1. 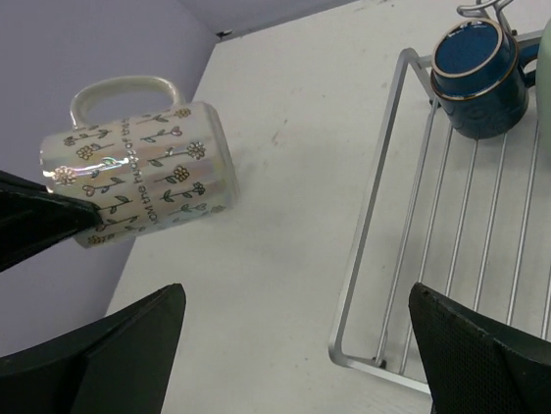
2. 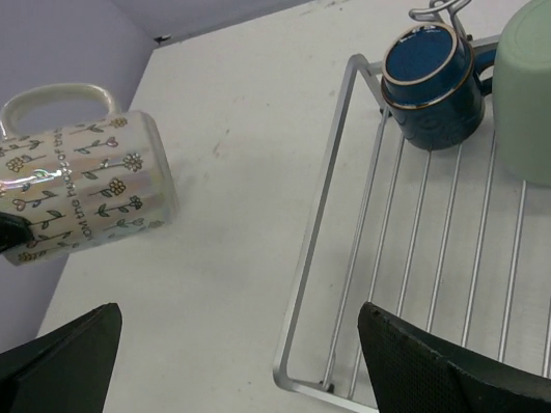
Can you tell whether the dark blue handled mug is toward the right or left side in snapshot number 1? right
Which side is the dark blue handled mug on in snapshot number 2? right
